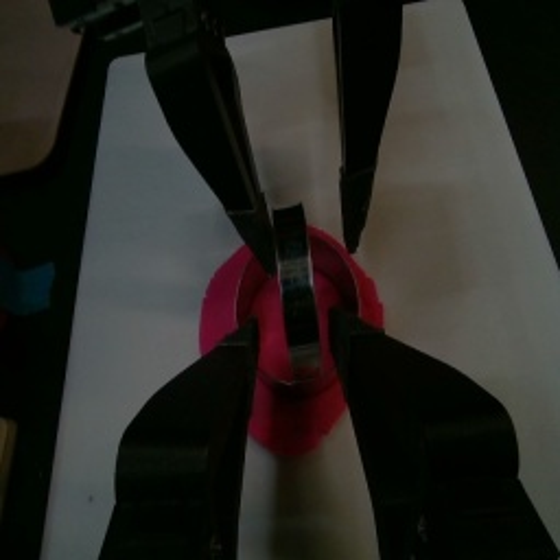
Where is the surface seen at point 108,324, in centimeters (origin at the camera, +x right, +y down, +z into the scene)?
(-9.8, 1.9, 19.2)

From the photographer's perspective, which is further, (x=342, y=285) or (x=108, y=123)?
(x=108, y=123)

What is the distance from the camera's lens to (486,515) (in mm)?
66

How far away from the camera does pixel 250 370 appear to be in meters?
0.128

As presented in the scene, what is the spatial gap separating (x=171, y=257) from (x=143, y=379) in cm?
5.4

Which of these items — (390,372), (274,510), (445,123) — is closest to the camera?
(390,372)

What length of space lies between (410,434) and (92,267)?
0.194m

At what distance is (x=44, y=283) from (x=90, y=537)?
0.114 m

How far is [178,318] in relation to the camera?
18.9 centimetres

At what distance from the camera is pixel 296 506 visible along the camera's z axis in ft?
0.512

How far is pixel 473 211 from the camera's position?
19.2cm

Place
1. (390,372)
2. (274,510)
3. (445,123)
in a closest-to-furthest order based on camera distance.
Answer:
1. (390,372)
2. (274,510)
3. (445,123)

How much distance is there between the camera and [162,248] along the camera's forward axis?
203 mm

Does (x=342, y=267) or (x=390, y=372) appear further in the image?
(x=342, y=267)

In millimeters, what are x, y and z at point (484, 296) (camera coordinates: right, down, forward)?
(106, 7, 177)

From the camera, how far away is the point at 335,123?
219mm

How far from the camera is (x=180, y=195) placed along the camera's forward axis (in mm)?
213

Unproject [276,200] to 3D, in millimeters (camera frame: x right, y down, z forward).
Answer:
(-2, -36, 206)

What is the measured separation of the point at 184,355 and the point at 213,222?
6.2cm

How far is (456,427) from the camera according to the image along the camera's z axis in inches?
2.81

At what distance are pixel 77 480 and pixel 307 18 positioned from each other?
26.4 cm

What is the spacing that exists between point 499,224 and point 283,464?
152 mm

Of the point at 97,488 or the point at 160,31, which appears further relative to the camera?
the point at 97,488
